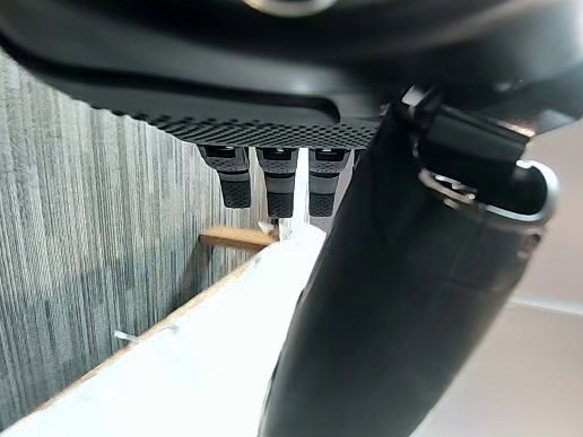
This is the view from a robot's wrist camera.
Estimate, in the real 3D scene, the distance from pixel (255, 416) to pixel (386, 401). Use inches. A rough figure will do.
18
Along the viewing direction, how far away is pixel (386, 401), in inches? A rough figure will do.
3
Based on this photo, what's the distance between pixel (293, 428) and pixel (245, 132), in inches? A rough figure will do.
3
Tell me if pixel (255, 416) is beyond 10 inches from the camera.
Yes.
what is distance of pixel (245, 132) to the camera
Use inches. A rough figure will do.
4
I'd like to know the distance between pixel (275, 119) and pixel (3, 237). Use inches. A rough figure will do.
33
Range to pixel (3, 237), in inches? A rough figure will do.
28
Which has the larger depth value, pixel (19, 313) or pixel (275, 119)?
pixel (19, 313)
